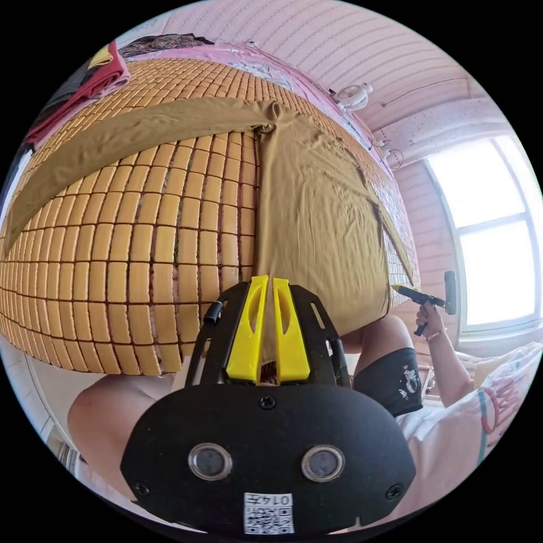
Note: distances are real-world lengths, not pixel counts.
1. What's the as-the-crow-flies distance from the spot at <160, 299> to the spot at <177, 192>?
12.9 cm.
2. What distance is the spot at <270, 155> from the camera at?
24.6 cm.
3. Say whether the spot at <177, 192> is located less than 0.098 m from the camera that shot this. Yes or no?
No.
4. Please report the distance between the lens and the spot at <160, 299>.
13.9 cm.
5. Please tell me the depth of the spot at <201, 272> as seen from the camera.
16.8 cm.
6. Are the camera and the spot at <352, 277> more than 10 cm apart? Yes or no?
Yes.
